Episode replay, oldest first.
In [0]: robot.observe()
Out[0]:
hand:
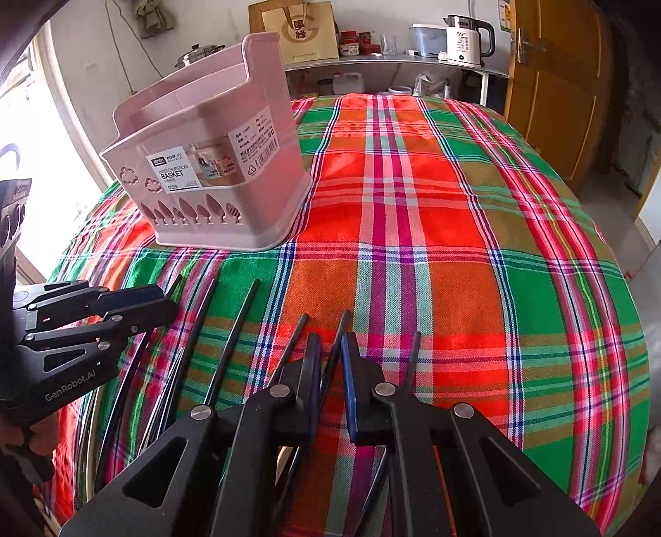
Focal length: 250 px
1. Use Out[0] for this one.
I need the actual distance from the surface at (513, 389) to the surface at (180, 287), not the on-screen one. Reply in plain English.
Straight line: 223 mm.
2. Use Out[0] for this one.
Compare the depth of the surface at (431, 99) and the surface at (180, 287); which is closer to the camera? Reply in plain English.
The surface at (180, 287), I think.
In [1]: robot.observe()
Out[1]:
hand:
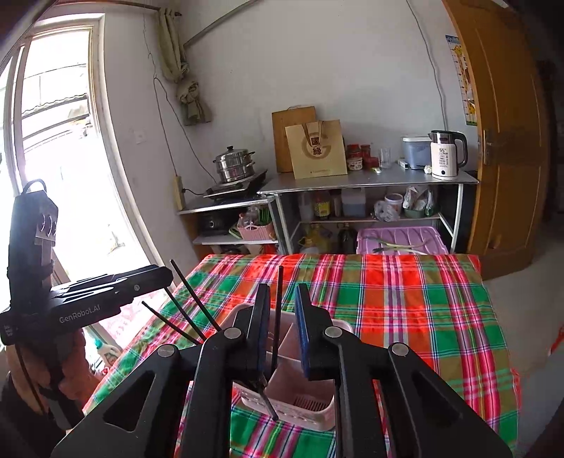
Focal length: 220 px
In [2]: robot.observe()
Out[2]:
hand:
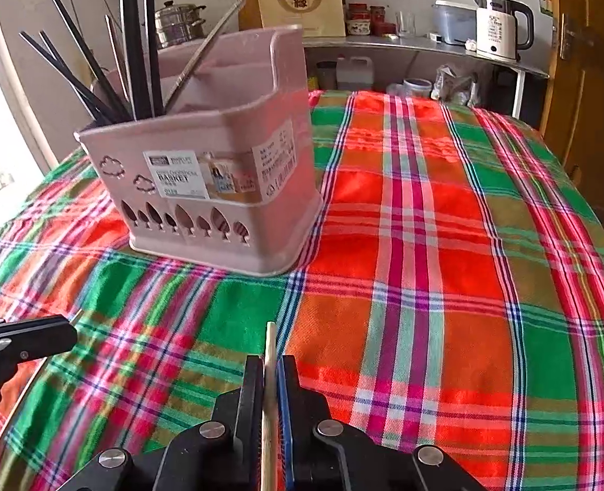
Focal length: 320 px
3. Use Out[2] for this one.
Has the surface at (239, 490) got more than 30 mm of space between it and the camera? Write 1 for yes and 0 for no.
1
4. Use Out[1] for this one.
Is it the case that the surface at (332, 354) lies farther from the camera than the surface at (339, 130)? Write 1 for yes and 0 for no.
0
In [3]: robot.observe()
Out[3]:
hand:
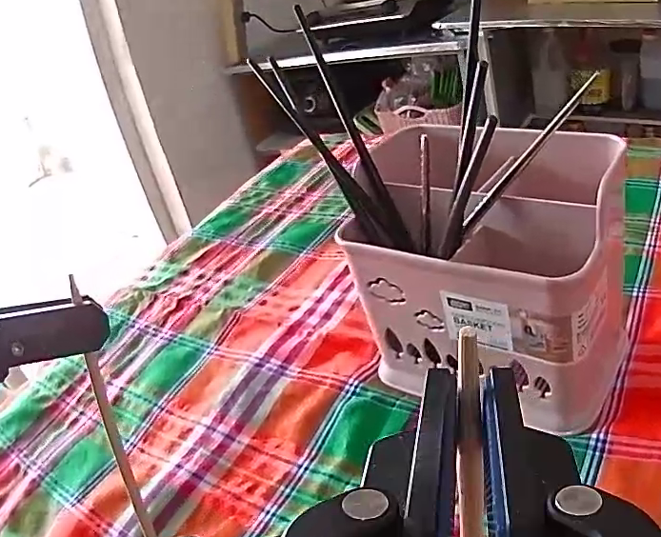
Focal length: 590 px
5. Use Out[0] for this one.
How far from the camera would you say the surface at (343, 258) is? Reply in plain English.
The surface at (343, 258) sits about 158 mm away.
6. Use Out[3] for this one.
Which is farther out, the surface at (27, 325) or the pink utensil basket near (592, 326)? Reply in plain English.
The pink utensil basket near (592, 326) is more distant.
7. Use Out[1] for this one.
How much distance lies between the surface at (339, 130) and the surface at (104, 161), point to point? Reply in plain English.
Looks like 1415 mm.
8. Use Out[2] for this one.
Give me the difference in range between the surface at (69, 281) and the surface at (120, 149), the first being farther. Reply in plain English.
It's 46 mm farther away.
